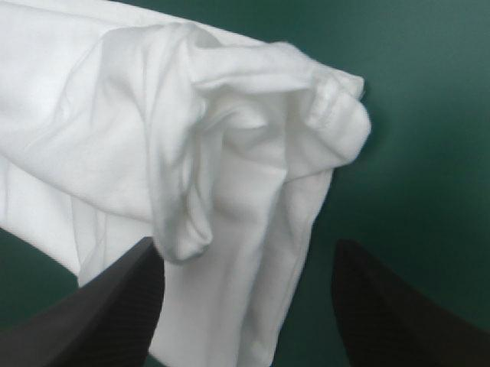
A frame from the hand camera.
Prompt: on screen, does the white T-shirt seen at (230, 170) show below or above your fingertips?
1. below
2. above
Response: 2. above

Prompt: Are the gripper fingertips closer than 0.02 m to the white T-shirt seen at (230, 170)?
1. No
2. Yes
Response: 1. No

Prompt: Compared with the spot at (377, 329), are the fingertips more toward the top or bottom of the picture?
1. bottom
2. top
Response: 2. top

